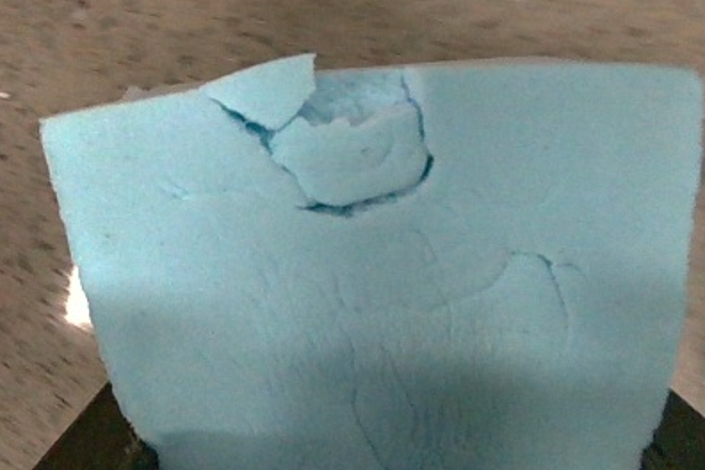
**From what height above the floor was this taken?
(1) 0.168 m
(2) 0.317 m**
1

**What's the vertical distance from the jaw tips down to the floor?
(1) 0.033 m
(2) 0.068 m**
2

